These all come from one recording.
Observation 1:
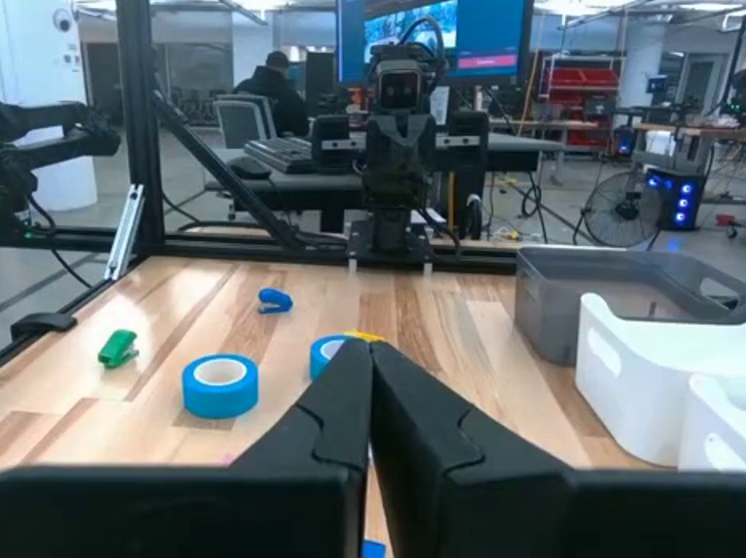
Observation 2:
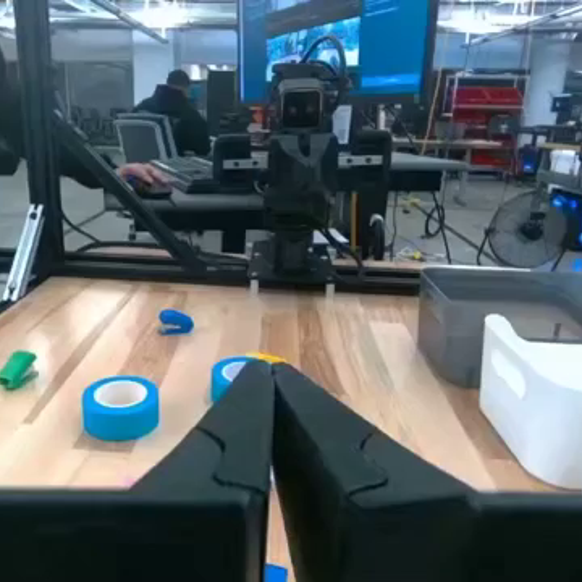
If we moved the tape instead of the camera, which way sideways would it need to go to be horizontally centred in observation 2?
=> right
